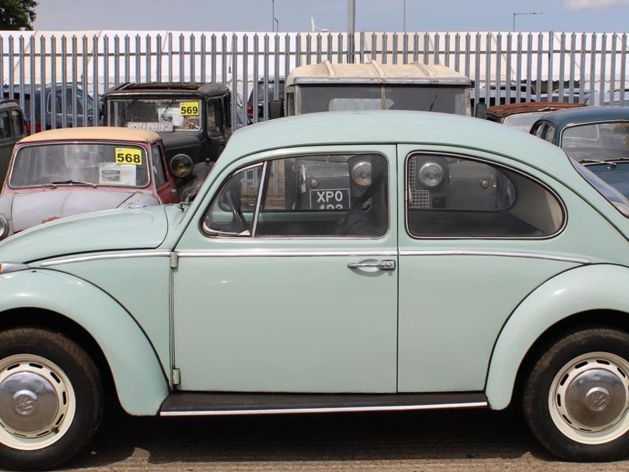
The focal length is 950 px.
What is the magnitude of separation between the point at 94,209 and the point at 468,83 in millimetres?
3829

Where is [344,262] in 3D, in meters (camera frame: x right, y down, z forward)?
(0.14, 0.13, 4.61)

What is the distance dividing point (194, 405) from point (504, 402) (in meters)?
1.50

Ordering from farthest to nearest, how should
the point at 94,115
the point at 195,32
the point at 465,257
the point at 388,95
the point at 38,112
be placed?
the point at 195,32 > the point at 38,112 > the point at 94,115 > the point at 388,95 > the point at 465,257

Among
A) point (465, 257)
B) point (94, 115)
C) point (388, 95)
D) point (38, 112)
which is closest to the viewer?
point (465, 257)

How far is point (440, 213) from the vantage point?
470 centimetres

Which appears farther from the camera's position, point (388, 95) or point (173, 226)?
point (388, 95)

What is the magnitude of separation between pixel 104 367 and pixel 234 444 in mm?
826

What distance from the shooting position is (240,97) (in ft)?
72.7

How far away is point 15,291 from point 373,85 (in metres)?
5.53

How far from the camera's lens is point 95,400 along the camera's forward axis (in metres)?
4.65

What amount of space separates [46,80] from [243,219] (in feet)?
63.8

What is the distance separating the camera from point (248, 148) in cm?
481

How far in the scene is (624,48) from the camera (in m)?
20.2

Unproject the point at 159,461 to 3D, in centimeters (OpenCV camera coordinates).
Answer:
(-79, 115, 490)

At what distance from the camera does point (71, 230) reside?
16.2 ft

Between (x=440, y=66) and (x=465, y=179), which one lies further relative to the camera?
(x=440, y=66)

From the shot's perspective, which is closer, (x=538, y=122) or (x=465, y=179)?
(x=465, y=179)

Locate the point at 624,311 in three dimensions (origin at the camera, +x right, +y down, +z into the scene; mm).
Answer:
(1495, 362, 4532)

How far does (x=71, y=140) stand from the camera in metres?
9.38

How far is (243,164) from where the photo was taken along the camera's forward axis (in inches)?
187

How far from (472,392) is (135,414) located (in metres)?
1.64

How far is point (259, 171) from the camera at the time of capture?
187 inches
